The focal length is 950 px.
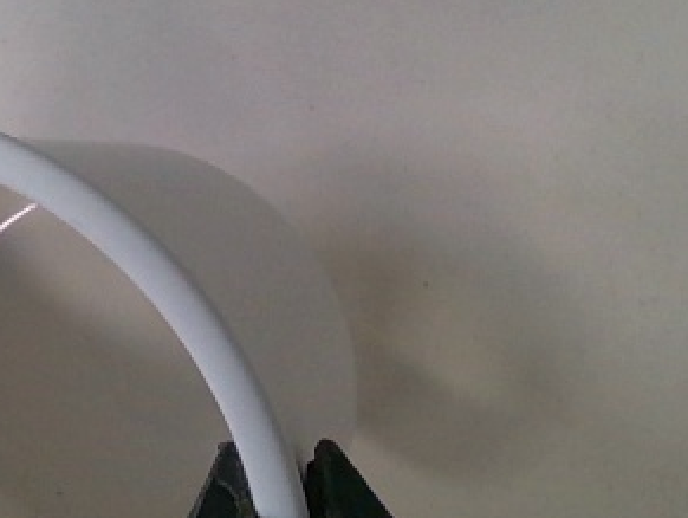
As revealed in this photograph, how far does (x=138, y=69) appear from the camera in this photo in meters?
0.189

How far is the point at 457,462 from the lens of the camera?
19.1 centimetres

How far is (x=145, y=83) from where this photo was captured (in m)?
0.190

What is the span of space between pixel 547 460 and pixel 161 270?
0.419 feet

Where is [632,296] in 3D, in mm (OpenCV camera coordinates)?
(54, 7, 190)

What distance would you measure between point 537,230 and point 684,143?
0.103 feet

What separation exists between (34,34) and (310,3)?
0.057 metres

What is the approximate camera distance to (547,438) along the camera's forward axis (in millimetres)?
191

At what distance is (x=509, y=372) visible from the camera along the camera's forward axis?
0.190m

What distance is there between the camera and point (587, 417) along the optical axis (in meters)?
0.190

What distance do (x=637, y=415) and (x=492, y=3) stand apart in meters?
0.084

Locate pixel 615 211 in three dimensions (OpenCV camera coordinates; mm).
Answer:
(51, -9, 189)

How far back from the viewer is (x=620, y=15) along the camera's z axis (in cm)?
18.8

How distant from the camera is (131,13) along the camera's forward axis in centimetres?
18.9

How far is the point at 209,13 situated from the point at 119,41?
1.9 centimetres

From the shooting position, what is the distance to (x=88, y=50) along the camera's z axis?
0.189 m

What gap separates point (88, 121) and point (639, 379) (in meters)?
0.120

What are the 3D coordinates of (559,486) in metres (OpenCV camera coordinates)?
(0.041, 0.044, 0.191)
